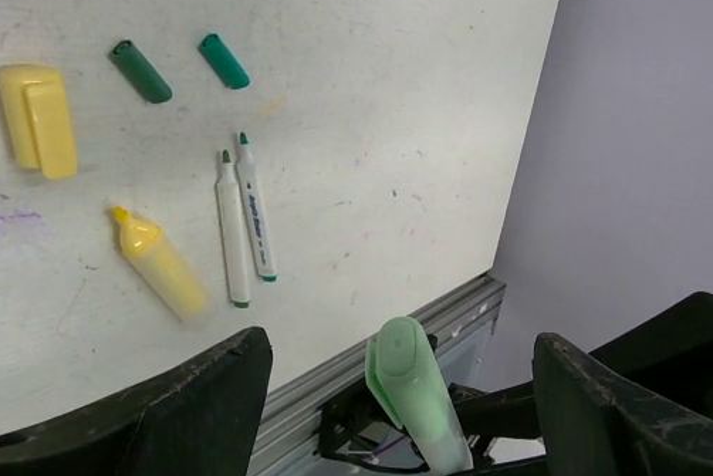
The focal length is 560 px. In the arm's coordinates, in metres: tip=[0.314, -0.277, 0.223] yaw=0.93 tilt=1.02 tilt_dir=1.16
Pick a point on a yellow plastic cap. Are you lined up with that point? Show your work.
Yellow plastic cap: at (33, 93)
Spot straight below the gripper: (12, 157)
Offset right in the picture ≈ 0.014 m
Offset up in the picture ≈ 0.024 m
Picture right, in the arm's axes = (cos(yaw), sin(yaw)) = (cos(0.93), sin(0.93)) = (0.598, 0.802)
Picture up, in the arm's axes = (-sin(yaw), cos(yaw)) = (-0.802, 0.598)
Move = offset right × picture right + offset up × picture up = 0.014 × (0.598, 0.802) + 0.024 × (-0.802, 0.598) = (-0.011, 0.026) m
Target = tip + move = (0.314, -0.277) + (-0.011, 0.026) = (0.303, -0.251) m
Length of the move = √((-0.011)² + 0.026²) = 0.028 m
Lined up (within 0.02 m)? 0.028 ≥ 0.02, so no
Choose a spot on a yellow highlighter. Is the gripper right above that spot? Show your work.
Yellow highlighter: at (149, 252)
Spot straight below the gripper: (12, 157)
Offset right in the picture ≈ 0.038 m
Offset up in the picture ≈ -0.071 m
Picture right, in the arm's axes = (cos(yaw), sin(yaw)) = (cos(0.93), sin(0.93)) = (0.598, 0.802)
Picture up, in the arm's axes = (-sin(yaw), cos(yaw)) = (-0.802, 0.598)
Move = offset right × picture right + offset up × picture up = 0.038 × (0.598, 0.802) + (-0.071) × (-0.802, 0.598) = (0.080, -0.012) m
Target = tip + move = (0.314, -0.277) + (0.080, -0.012) = (0.394, -0.289) m
Length of the move = √(0.080² + (-0.012)²) = 0.081 m
Lined up (within 0.02 m)? 0.081 ≥ 0.02, so no
